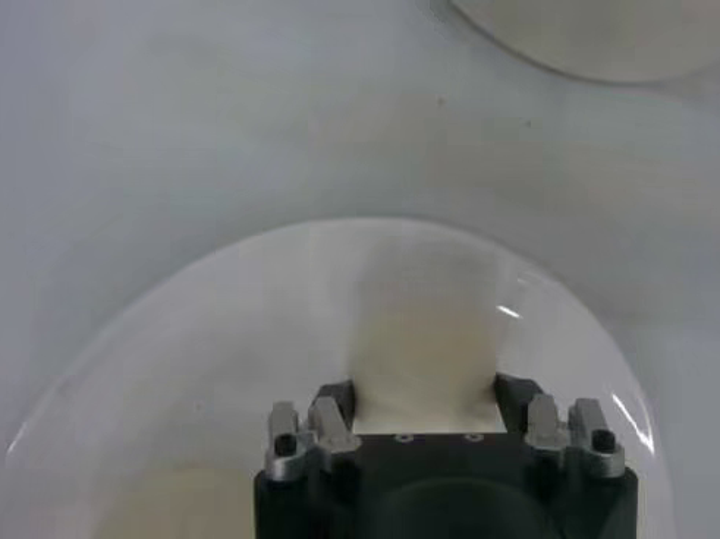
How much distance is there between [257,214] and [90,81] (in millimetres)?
94

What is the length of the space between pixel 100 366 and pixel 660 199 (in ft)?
0.977

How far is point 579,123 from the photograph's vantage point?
0.861ft

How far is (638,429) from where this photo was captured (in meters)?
0.233

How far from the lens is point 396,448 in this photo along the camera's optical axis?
6.15 inches

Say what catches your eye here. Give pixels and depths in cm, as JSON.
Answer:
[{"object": "baozi", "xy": [420, 356], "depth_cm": 23.0}]

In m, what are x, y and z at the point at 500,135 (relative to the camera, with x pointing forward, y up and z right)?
(0.256, 0.072, 0.076)

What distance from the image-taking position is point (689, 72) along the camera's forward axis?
27.3 centimetres

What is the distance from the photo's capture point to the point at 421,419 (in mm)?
233

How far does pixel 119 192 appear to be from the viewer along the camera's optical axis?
22.9 centimetres

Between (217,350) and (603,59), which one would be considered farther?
(603,59)

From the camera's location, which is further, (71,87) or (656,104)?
(656,104)

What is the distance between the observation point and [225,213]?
235mm

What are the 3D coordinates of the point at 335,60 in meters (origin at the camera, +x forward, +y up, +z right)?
(0.245, 0.105, -0.012)

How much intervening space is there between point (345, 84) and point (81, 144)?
0.407ft

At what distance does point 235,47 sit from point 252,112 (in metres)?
0.032

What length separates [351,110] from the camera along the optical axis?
24.5 cm

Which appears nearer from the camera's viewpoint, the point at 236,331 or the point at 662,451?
the point at 236,331
